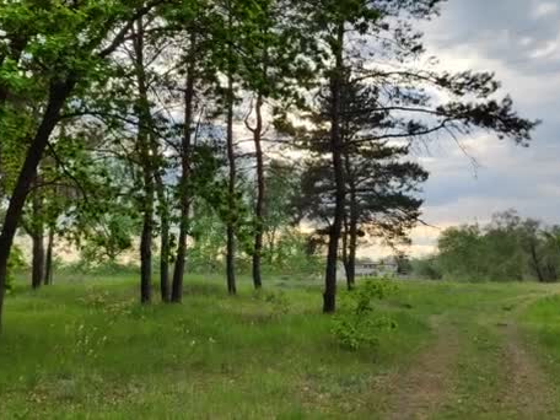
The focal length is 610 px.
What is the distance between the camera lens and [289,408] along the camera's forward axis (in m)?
8.63

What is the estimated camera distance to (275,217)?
45761 millimetres

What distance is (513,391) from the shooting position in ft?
36.3

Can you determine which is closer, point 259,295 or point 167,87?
point 167,87

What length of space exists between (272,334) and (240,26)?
772cm

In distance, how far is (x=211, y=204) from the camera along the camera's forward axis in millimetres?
13601

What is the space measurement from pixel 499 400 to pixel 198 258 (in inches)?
1912

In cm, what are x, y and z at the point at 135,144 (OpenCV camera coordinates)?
(-354, -161, 1492)

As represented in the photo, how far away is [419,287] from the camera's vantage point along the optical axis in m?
41.9

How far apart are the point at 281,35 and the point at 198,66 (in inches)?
152

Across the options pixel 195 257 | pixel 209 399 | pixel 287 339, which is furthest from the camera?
pixel 195 257

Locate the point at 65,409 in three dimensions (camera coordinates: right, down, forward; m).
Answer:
(-2.90, 2.70, 8.21)

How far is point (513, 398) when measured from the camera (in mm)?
10389

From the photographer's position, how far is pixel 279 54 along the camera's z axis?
13904mm

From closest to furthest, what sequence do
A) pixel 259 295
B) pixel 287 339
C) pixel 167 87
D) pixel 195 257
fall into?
pixel 287 339 < pixel 167 87 < pixel 259 295 < pixel 195 257

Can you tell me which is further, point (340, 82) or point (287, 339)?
point (340, 82)

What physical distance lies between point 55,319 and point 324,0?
10942mm

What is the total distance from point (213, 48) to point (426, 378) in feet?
28.0

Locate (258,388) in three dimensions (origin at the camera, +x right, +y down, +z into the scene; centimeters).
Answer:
(-36, 294, 1007)

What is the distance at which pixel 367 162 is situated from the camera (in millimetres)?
36141

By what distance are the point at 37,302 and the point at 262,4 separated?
14.7 meters

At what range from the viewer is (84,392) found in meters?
9.36
